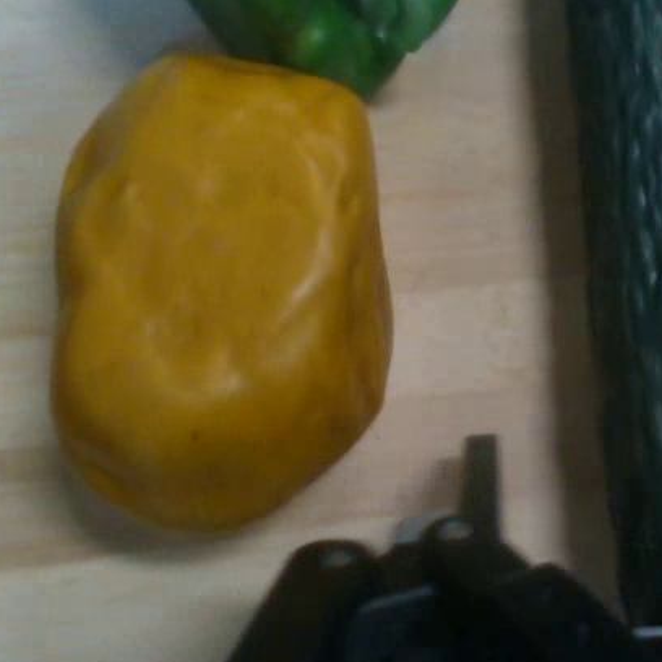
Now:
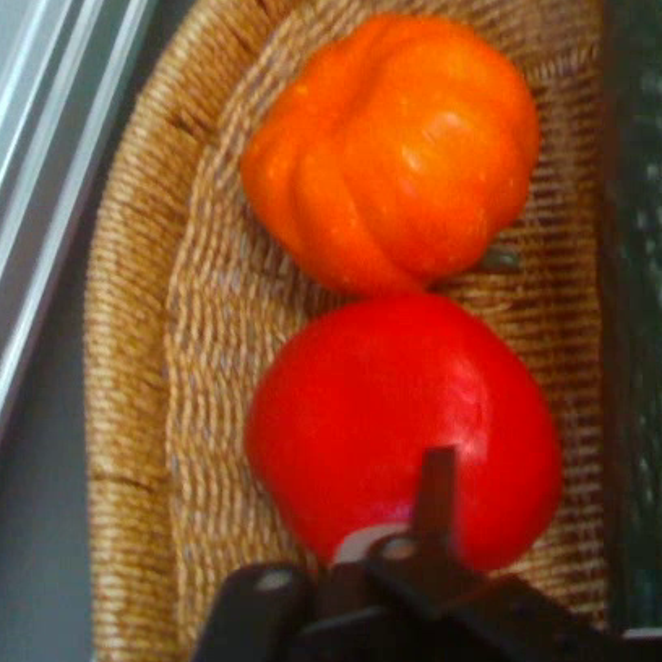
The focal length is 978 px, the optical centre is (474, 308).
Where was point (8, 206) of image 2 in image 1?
out of view
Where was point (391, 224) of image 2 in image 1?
out of view
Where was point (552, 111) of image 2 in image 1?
out of view
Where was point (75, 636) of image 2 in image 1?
out of view
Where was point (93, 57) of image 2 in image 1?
out of view
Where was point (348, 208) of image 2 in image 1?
out of view
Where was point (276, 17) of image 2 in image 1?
out of view
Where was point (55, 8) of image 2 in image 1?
out of view
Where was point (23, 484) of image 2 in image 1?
out of view
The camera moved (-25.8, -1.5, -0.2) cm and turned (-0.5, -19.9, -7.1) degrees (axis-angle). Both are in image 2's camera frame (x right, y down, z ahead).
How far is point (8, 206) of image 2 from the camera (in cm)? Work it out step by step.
Same point in image 1: out of view, so can't triangulate
Depth ≈ 35.6 cm
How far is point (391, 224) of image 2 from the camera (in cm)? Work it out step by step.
Same point in image 1: out of view, so can't triangulate
Depth ≈ 24.3 cm
